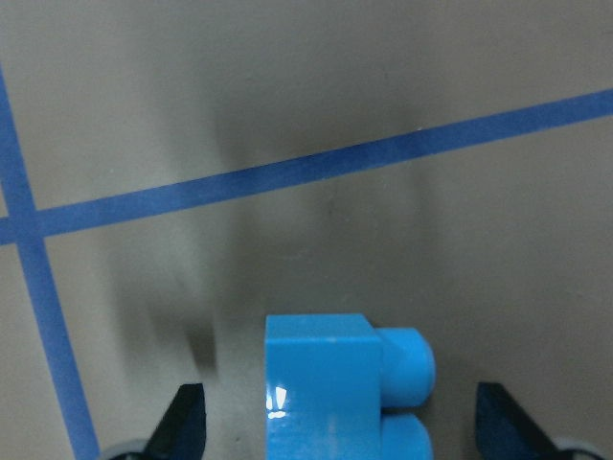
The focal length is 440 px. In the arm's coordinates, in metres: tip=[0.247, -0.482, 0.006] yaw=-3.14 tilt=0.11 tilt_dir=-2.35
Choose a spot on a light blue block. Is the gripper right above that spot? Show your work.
Light blue block: pixel (326, 383)
Where the gripper would land: (343, 391)
Offset right in the picture ≈ -0.008 m
Offset up in the picture ≈ 0.012 m
Picture right, in the arm's axes = (cos(yaw), sin(yaw)) = (cos(-3.14), sin(-3.14)) = (-1.000, -0.002)
Picture up, in the arm's axes = (-sin(yaw), cos(yaw)) = (0.002, -1.000)
Move = offset right × picture right + offset up × picture up = -0.008 × (-1.000, -0.002) + 0.012 × (0.002, -1.000) = (0.008, -0.012) m
New position = tip + move = (0.247, -0.482) + (0.008, -0.012) = (0.255, -0.494) m
Length of the move = √(0.008² + (-0.012)²) = 0.014 m
Lined up (within 0.02 m)? 0.014 < 0.02, so yes
